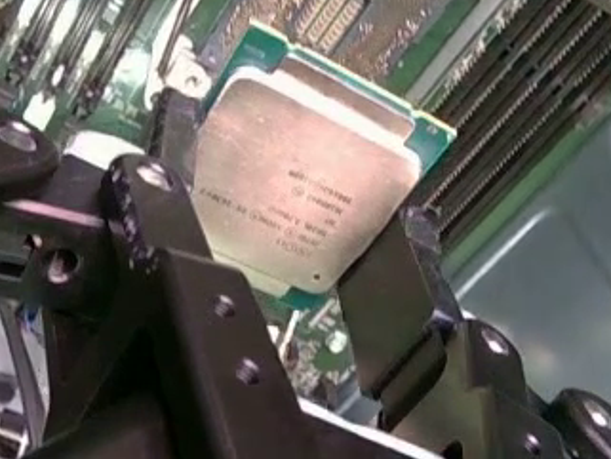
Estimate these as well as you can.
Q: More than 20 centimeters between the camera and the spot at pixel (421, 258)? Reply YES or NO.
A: NO.
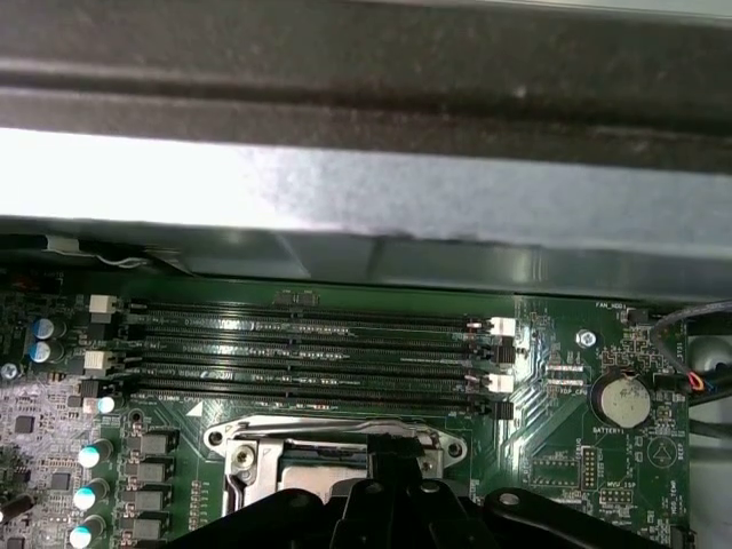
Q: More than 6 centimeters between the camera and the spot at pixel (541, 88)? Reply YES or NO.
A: NO.
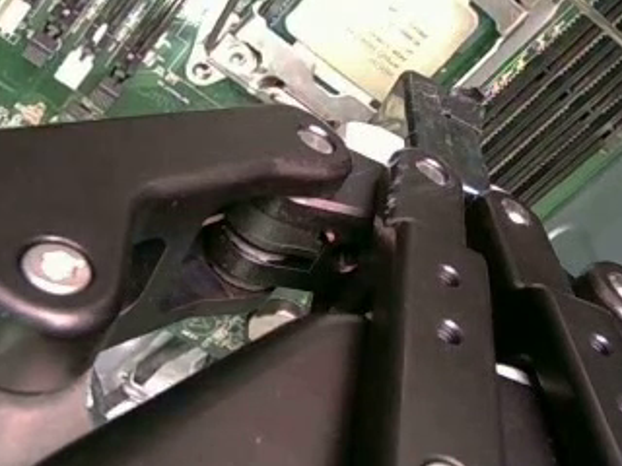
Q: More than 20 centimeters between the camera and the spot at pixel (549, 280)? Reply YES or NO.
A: NO.
